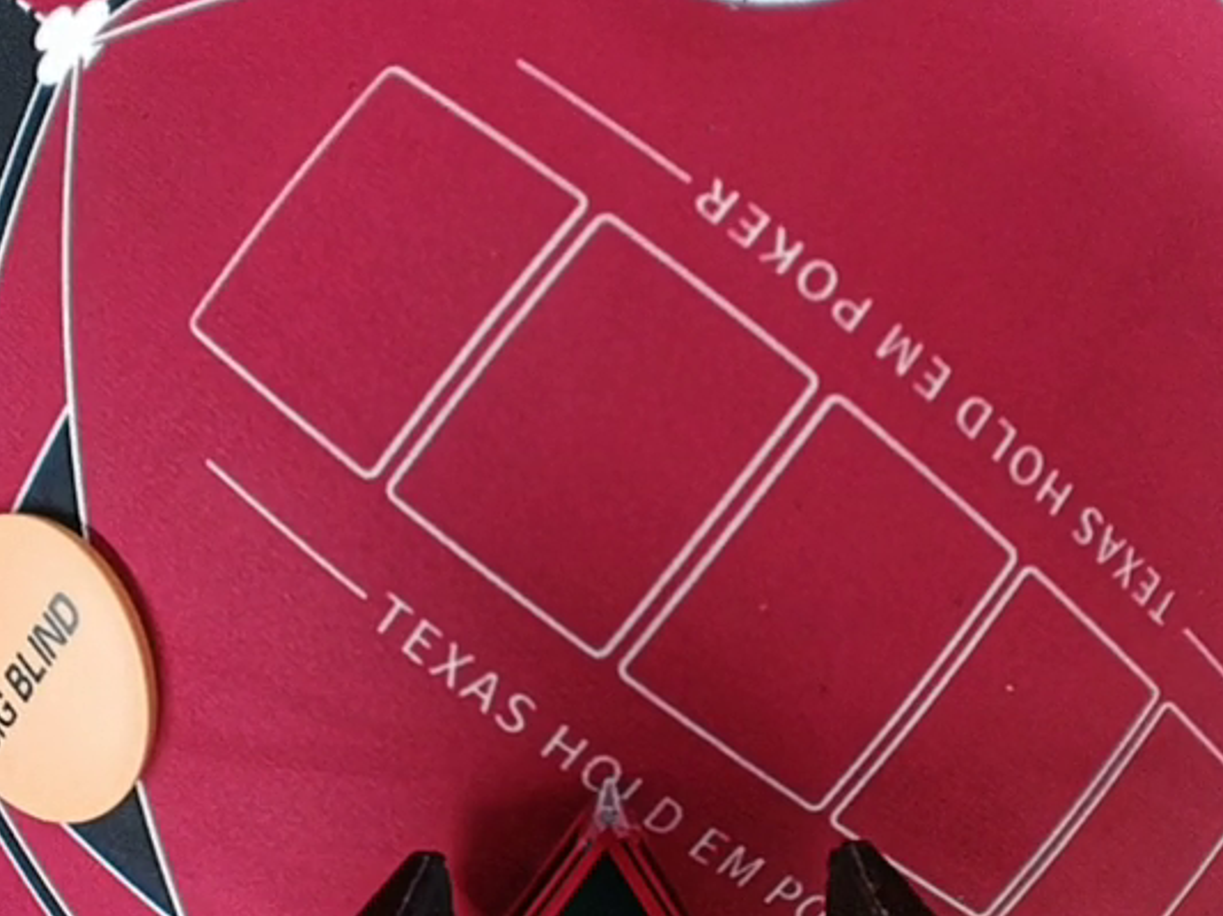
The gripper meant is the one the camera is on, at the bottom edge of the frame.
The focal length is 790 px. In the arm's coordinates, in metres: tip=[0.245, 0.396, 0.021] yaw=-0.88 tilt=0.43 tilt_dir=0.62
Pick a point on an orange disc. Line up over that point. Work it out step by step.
Orange disc: pixel (37, 648)
Going straight down, the gripper lands at: (640, 876)
Gap right in the picture ≈ -0.089 m
Gap up in the picture ≈ 0.028 m
Picture right, in the arm's axes = (cos(yaw), sin(yaw)) = (cos(-0.88), sin(-0.88)) = (0.637, -0.771)
Picture up, in the arm's axes = (-sin(yaw), cos(yaw)) = (0.771, 0.637)
Move = gap right × picture right + gap up × picture up = -0.089 × (0.637, -0.771) + 0.028 × (0.771, 0.637) = (-0.035, 0.086) m
Goal = tip + move = (0.245, 0.396) + (-0.035, 0.086) = (0.210, 0.482) m
Distance to move = √((-0.035)² + 0.086²) = 0.093 m
Lined up before the move (within 0.02 m)? 0.093 ≥ 0.02, so no
